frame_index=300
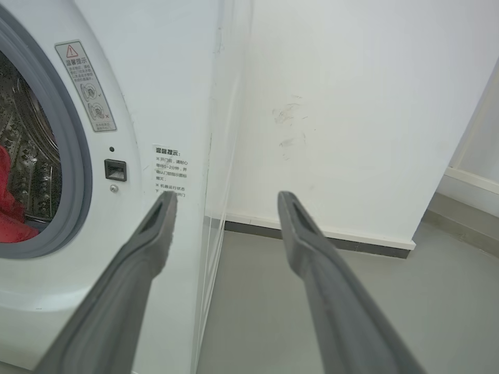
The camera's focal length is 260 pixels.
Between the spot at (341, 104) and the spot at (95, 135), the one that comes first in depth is the spot at (95, 135).
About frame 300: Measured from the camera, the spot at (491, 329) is 77 cm away.
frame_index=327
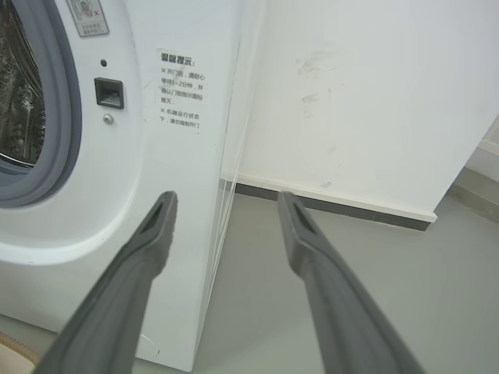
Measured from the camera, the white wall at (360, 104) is 76 cm away.
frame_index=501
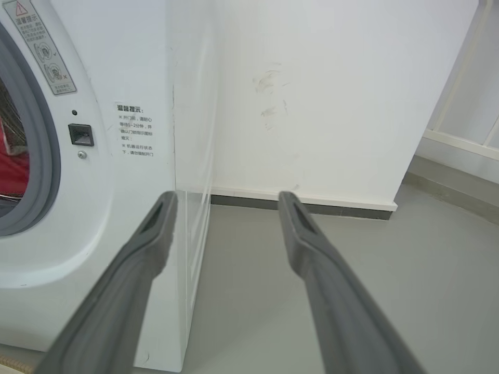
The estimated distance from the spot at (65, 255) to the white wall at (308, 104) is 75 cm.
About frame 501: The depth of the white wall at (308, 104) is 83 cm.
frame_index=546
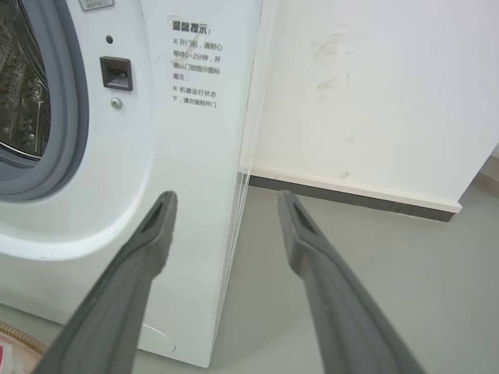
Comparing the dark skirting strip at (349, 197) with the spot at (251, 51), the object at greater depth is the dark skirting strip at (349, 197).
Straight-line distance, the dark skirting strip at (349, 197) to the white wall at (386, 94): 34 cm.
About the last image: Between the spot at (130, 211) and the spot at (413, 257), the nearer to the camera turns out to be the spot at (130, 211).
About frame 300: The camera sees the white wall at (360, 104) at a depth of 79 cm.
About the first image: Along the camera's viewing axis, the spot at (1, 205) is 30 cm out.
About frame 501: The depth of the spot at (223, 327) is 59 cm.
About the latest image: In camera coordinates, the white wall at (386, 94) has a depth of 73 cm.
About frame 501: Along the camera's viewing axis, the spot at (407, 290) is 76 cm out.
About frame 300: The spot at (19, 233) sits 31 cm from the camera.
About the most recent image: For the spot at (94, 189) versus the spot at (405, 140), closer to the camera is the spot at (94, 189).
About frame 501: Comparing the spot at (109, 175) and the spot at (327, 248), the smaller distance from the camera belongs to the spot at (327, 248).
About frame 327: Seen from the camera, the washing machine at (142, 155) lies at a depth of 20 cm.
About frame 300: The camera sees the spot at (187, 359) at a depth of 37 cm.
